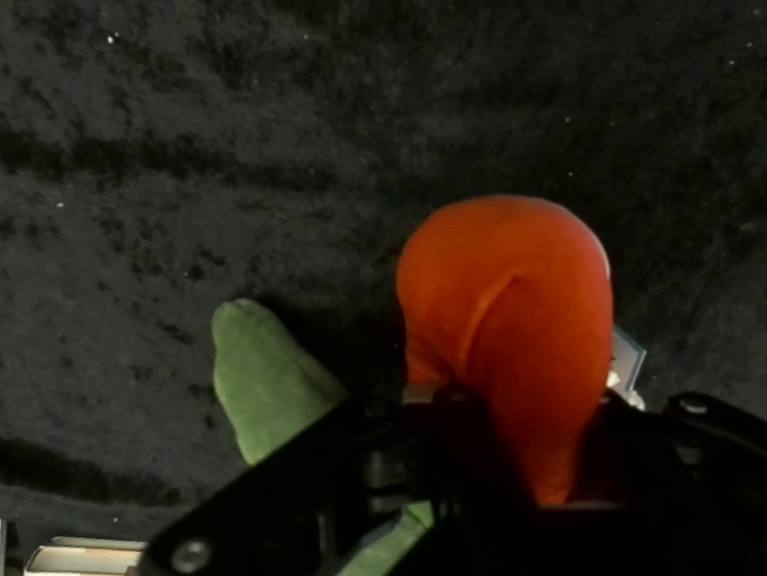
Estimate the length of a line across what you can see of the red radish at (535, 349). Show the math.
True span ≈ 5.0 cm
Edges: (406, 349), (611, 349)
Span in pixels = 611 - 406 = 205 px
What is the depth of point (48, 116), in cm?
19.2
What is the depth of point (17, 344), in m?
0.222
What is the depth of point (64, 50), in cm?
18.5
